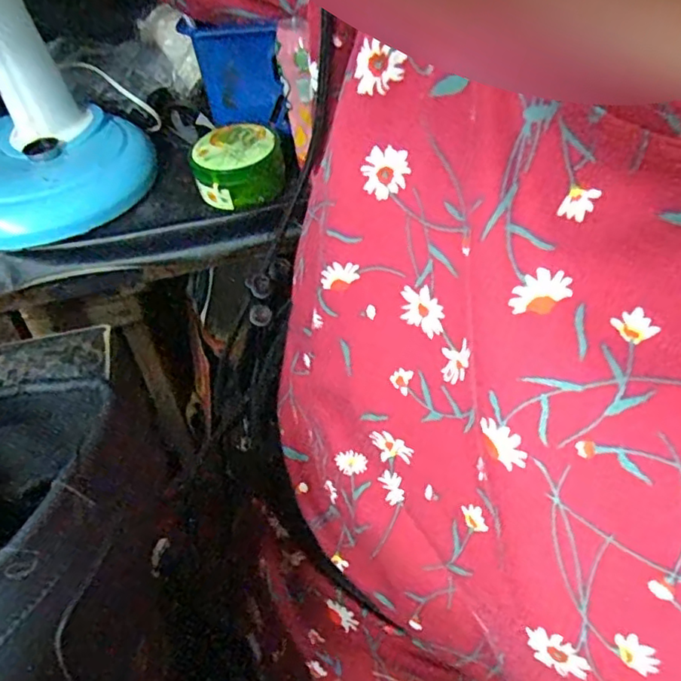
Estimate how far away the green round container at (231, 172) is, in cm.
66.2
